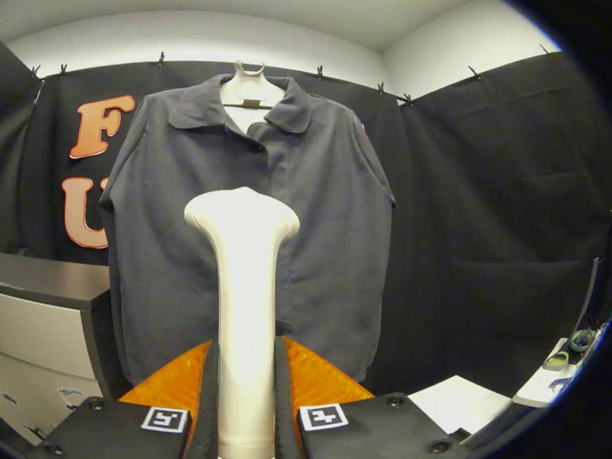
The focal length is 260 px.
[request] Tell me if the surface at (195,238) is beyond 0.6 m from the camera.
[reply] No.
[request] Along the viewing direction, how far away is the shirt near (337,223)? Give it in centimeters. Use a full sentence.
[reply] The range from the camera to the shirt near (337,223) is 39.9 cm.
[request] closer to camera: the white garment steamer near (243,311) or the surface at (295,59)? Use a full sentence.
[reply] Comparing the white garment steamer near (243,311) and the surface at (295,59), the smaller distance from the camera belongs to the white garment steamer near (243,311).
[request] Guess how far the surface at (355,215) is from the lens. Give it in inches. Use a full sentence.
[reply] Seen from the camera, the surface at (355,215) lies at a depth of 16.1 in.
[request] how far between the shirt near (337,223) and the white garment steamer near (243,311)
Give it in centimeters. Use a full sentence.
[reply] The actual distance between the shirt near (337,223) and the white garment steamer near (243,311) is close to 28.5 cm.
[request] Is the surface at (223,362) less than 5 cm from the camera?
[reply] No.
